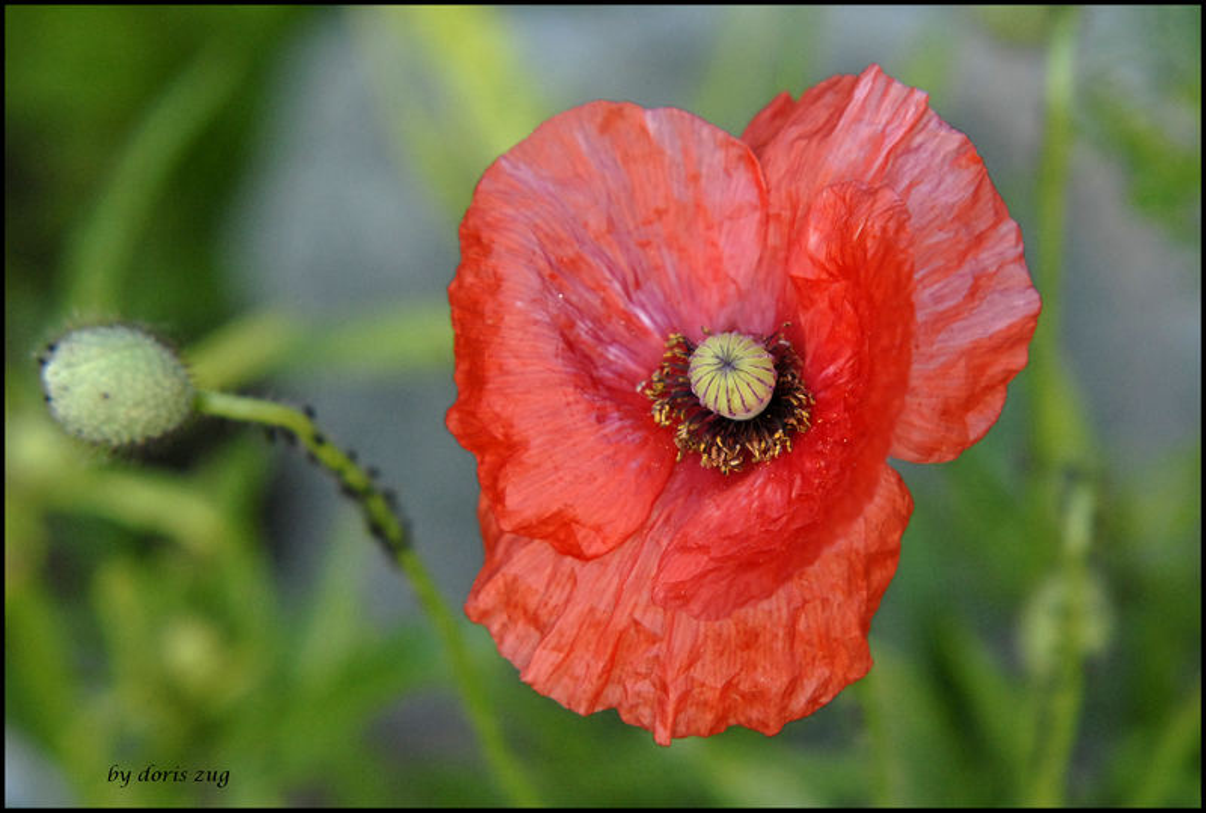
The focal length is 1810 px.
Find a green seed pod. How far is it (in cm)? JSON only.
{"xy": [116, 385], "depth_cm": 18.6}
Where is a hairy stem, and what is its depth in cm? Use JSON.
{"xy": [404, 560], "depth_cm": 18.7}
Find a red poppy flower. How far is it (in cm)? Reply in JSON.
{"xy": [719, 388], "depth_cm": 18.4}
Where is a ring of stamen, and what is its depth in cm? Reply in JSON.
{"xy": [713, 423], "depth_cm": 19.6}
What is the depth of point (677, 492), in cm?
19.3
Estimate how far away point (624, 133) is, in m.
0.188
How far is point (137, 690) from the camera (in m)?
0.281
